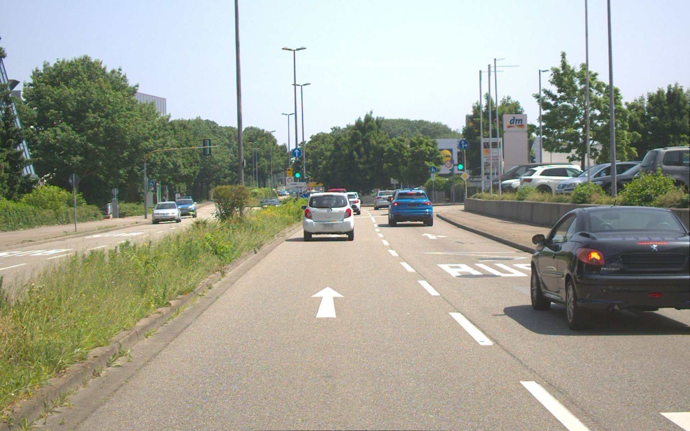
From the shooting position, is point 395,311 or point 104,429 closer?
point 104,429

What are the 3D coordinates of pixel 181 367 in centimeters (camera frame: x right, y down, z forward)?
(-140, 135, 1066)

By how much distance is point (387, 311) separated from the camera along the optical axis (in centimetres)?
1608

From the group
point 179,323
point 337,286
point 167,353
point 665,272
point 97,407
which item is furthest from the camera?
point 337,286

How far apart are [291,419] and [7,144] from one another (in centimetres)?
7153

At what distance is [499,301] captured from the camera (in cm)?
1757

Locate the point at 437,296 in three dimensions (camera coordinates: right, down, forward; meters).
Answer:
(1.41, 1.26, 18.26)

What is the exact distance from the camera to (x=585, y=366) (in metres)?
11.0

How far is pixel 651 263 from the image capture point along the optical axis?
12569 millimetres

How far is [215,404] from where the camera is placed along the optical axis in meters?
8.87

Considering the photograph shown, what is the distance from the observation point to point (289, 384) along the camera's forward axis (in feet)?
32.1

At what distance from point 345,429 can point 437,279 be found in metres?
13.8

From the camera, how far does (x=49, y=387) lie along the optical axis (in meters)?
8.71

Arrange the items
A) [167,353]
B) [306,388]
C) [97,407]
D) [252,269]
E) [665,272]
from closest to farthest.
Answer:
1. [97,407]
2. [306,388]
3. [167,353]
4. [665,272]
5. [252,269]

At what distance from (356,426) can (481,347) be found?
4.47m

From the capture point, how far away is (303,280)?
21253 mm

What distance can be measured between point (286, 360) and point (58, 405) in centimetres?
307

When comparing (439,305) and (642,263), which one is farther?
(439,305)

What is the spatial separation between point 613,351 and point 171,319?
16.8 feet

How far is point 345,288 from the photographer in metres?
19.7

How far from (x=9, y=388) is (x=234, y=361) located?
3135mm

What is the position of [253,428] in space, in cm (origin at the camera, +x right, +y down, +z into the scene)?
(-58, 141, 803)

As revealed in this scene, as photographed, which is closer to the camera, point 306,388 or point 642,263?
point 306,388
